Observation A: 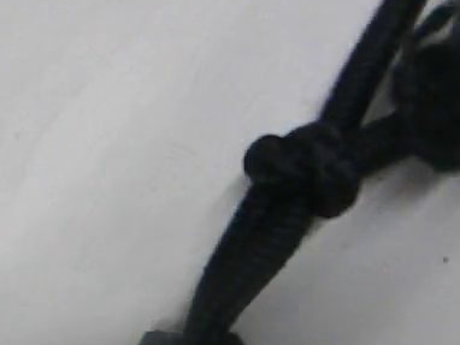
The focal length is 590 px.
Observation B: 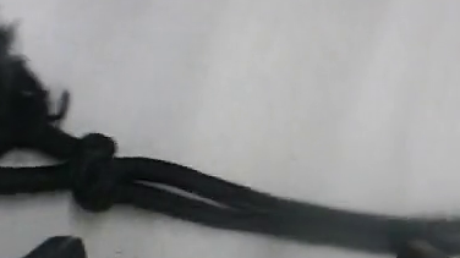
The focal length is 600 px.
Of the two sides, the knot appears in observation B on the left.
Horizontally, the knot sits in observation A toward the right.
